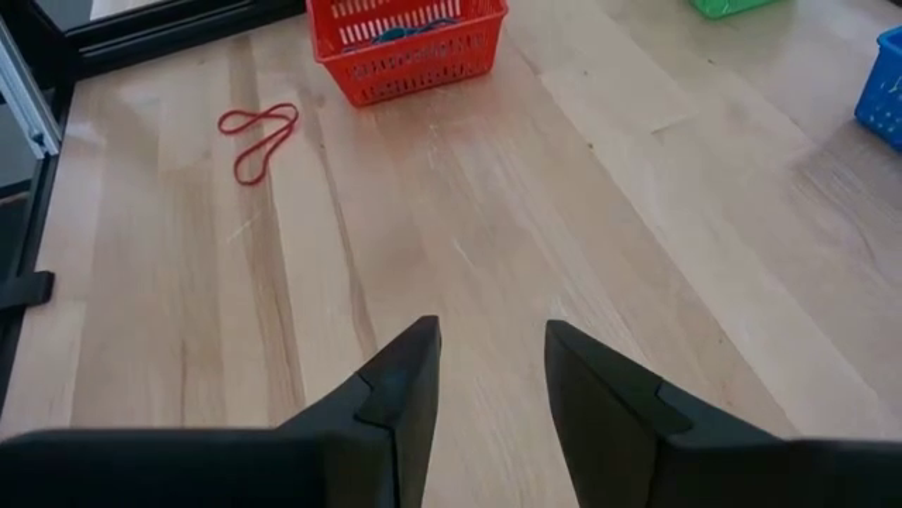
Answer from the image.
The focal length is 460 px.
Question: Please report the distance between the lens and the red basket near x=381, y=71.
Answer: Looks like 14.1 inches.

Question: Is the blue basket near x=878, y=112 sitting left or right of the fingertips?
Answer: It's right for the blue basket near x=878, y=112.

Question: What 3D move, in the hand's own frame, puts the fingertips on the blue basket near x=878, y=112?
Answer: It's 10.6 inches right, 1.6 inches up and 8.6 inches forward in the gripper's frame.

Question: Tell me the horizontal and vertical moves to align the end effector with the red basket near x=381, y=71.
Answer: Shift it 2.7 inches left and 2.6 inches up.

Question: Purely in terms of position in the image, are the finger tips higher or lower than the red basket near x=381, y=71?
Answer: The finger tips are lower in the image.

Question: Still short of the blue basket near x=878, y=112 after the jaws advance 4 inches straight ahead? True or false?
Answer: true

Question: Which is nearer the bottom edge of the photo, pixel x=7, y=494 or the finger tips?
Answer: Pixel x=7, y=494 is nearer the bottom of the photo than the finger tips.

